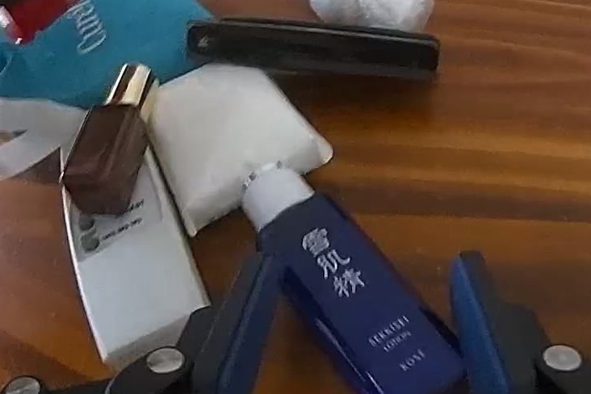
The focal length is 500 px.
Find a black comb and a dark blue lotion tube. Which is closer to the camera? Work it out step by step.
Black comb: at (315, 48), depth ≈ 18.5 cm
Dark blue lotion tube: at (363, 306), depth ≈ 11.7 cm
Compare the depths: 11.7 < 18.5
Answer: dark blue lotion tube
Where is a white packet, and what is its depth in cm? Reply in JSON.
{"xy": [234, 144], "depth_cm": 16.1}
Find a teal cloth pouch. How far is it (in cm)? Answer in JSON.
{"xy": [105, 39], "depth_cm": 20.1}
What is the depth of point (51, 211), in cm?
17.3
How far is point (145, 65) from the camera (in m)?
0.194
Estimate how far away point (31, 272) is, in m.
0.154
